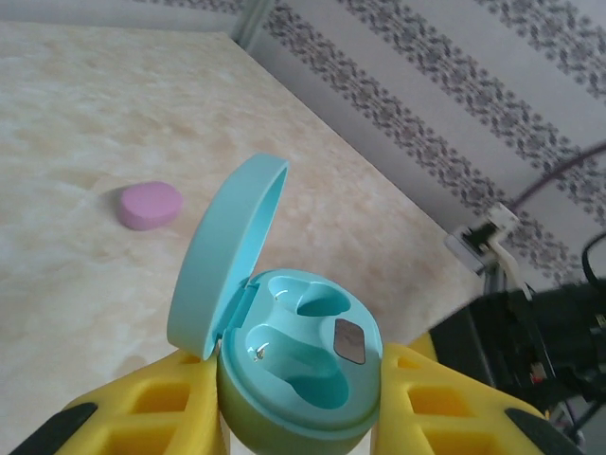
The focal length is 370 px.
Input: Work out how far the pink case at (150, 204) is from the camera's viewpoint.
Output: About 13.5 inches.
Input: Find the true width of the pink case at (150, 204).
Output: About 2.3 inches.
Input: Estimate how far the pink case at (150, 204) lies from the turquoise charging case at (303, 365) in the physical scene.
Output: About 11.6 inches.
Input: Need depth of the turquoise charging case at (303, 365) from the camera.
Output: About 3.4 inches.
